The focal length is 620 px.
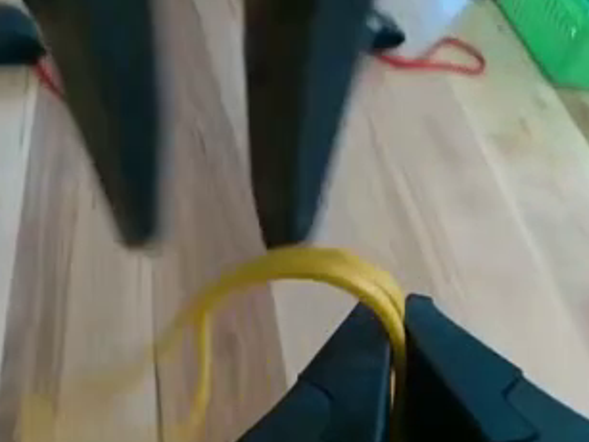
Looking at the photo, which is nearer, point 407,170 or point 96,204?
point 96,204

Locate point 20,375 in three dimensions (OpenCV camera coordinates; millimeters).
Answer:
(-80, 45, 188)

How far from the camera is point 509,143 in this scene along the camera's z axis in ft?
1.141

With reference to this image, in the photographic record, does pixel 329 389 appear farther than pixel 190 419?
No

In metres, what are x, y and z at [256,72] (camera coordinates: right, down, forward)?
(-0.007, -0.027, 0.115)

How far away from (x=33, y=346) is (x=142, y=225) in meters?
0.130

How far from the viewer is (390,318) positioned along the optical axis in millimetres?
91

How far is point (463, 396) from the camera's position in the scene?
6.7cm

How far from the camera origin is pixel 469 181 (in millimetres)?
314

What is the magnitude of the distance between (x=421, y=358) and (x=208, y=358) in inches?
5.50

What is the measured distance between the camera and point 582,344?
0.866ft

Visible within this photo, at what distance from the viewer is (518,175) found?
33.1 centimetres

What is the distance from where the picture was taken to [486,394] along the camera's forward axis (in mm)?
67

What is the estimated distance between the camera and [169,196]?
0.249 meters

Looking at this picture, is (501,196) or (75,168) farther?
(501,196)

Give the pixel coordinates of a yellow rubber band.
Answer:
(288,273)

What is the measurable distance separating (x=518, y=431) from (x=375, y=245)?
207mm

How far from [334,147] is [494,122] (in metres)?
0.288
